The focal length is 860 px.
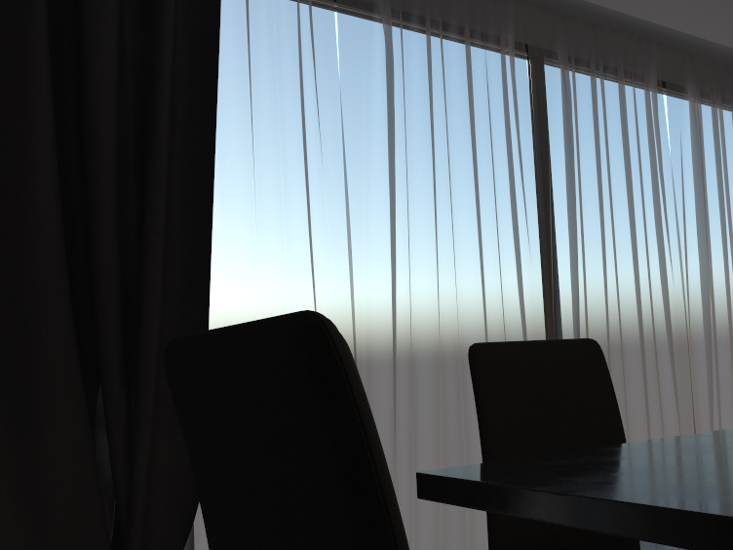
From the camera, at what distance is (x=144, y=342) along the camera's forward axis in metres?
2.80

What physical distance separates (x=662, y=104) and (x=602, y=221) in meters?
0.95

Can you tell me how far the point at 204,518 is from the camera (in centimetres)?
87

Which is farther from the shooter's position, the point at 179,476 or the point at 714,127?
the point at 714,127

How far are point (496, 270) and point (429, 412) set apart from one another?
75cm

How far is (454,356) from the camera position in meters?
3.70

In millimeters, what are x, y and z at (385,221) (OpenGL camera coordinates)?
(81, 219, -3556)

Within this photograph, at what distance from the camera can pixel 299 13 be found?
3.45 m

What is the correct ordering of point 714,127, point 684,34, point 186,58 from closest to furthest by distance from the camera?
point 186,58, point 684,34, point 714,127

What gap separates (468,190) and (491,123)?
41 cm

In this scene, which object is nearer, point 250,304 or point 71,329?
point 71,329

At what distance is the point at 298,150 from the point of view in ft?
11.1

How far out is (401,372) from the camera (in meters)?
3.57

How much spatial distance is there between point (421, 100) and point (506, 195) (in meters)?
0.61

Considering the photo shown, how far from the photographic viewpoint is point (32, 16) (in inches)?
107

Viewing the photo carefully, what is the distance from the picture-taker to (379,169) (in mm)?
3600

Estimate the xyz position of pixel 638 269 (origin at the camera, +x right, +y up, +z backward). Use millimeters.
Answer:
(1439, 29, -4408)

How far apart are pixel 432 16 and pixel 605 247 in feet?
4.84

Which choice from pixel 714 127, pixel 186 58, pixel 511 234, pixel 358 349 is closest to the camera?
pixel 186 58

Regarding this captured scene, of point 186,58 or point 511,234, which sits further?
point 511,234

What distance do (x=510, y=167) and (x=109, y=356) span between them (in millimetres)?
2036

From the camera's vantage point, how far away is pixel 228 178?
129 inches

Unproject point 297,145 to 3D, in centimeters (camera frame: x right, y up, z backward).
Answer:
(-26, 50, -338)
